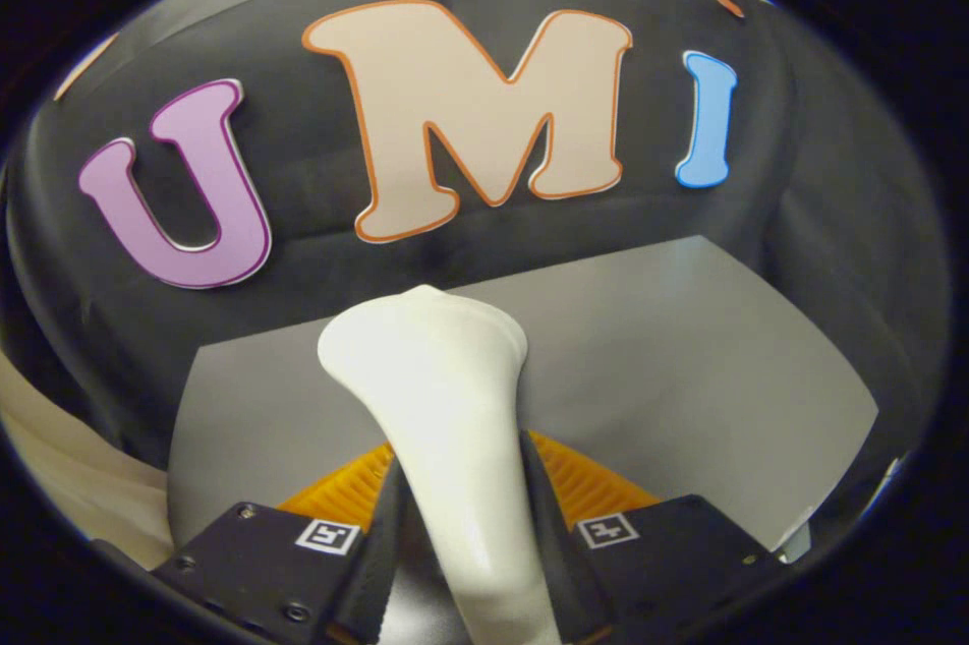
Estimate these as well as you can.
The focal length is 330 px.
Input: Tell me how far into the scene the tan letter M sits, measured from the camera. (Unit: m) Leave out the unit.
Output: 0.227
